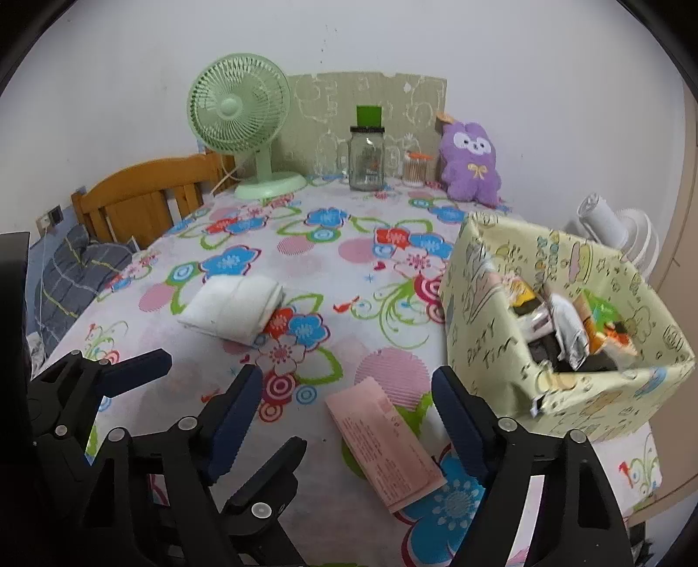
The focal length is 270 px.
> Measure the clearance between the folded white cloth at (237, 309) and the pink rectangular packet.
82 mm
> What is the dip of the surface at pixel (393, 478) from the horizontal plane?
4 deg
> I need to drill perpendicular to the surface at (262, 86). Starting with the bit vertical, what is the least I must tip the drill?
89 deg
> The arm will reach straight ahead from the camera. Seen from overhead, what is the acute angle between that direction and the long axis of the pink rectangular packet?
26 deg
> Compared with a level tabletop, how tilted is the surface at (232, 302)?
5 deg
